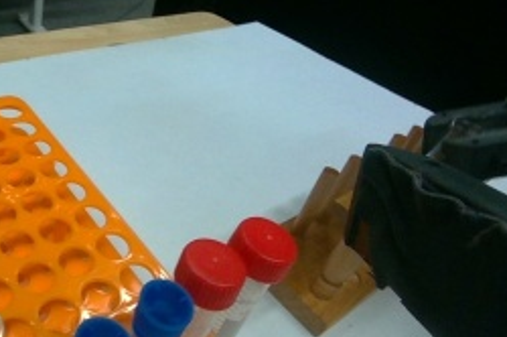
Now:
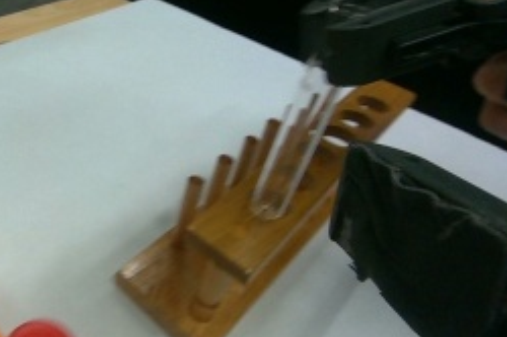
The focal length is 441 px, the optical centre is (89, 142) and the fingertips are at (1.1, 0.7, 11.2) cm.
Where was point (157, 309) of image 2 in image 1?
[278, 282]
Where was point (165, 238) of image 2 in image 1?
[285, 225]
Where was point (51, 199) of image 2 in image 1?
[175, 179]
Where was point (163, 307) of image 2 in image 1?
[283, 281]
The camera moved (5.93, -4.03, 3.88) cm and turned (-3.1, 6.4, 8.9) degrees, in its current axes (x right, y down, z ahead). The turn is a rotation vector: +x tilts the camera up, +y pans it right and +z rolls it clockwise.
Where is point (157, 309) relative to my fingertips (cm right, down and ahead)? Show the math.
Match in image 1: (278, 282)
Lens distortion: small
Corrected for the turn = (278, 282) rotated by (3.1, -6.4, -8.9) degrees = (236, 226)
Shift in y = 226 - 309 = -83 px
Pixels from centre = 226 - 142 = 84 px
Depth = (focal length * move down - pixels from centre * move ahead) / shift = (441 * (-4.03) - 84 * 3.88) / (-83) = (-1777.23 - 325.92) / (-83) = -2103.15 / (-83) = 25.3 cm
Right of the camera = (x - centre x) * depth / focal length = (157 - 89) * 25.3 / 441 = 3.9 cm
Down from the camera = (y - centre y) * depth / focal length = (309 - 142) * 25.3 / 441 = 9.6 cm
From the fingertips = (right, down, depth) - fingertips = (3.9, 9.6, 25.3) - (1.1, 0.7, 11.2) = (2.8, 8.9, 14.1) cm
Between the fingers? no
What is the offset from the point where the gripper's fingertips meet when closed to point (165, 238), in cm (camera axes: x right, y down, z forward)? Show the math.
Match in image 1: (285, 225)
Lens distortion: small
Corrected for the turn = (285, 225) rotated by (3.1, -6.4, -8.9) degrees = (236, 172)
Shift in x = 236 - 165 = 71 px
Pixels from centre = 236 - 89 = 147 px
Depth = (focal length * move right - pixels from centre * move ahead) / shift = (441 * 5.93 - 147 * 3.88) / 71 = (2615.13 - 570.36) / 71 = 2044.77 / 71 = 28.8 cm
Right of the camera = (x - centre x) * depth / focal length = (165 - 89) * 28.8 / 441 = 5.0 cm
Down from the camera = (y - centre y) * depth / focal length = (238 - 142) * 28.8 / 441 = 6.3 cm
From the fingertips = (right, down, depth) - fingertips = (5.0, 6.3, 28.8) - (1.1, 0.7, 11.2) = (3.9, 5.6, 17.6) cm
Between the fingers? no
